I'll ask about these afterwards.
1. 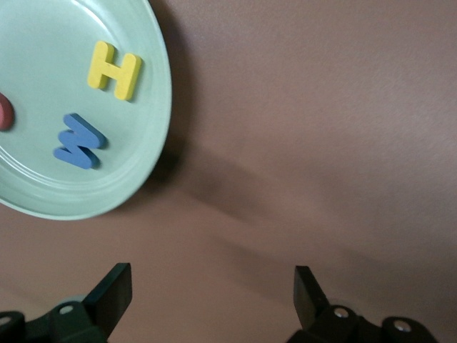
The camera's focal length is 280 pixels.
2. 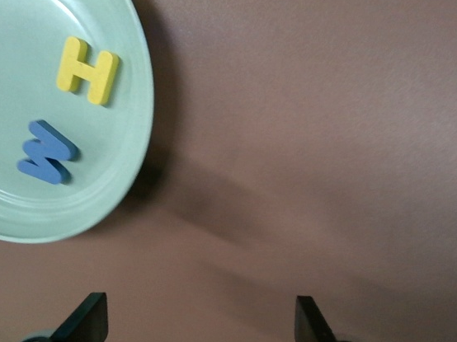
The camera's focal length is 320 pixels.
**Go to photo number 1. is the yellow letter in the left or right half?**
left

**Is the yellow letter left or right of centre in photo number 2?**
left

